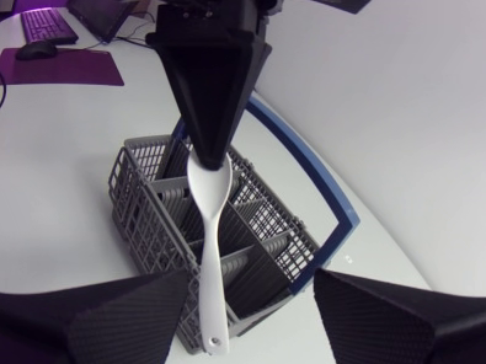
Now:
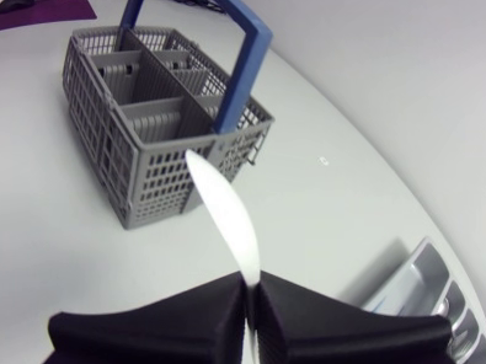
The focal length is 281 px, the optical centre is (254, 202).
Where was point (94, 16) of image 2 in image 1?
[121, 83]
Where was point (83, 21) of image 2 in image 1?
[111, 87]
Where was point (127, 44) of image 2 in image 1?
[178, 155]
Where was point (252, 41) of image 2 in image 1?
[346, 231]
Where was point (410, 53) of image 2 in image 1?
[429, 143]
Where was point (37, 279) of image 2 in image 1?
out of view
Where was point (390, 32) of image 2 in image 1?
[411, 120]
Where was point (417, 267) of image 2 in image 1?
hidden
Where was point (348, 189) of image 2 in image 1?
hidden
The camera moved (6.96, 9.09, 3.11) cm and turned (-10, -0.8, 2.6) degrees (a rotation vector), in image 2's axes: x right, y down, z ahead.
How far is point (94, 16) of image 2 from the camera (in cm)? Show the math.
Same point in image 1: (121, 83)
Lens distortion: too large to triangulate
Depth ≈ 50.6 cm
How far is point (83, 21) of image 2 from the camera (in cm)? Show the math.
Same point in image 1: (111, 87)
Lens distortion: too large to triangulate
Depth ≈ 47.4 cm
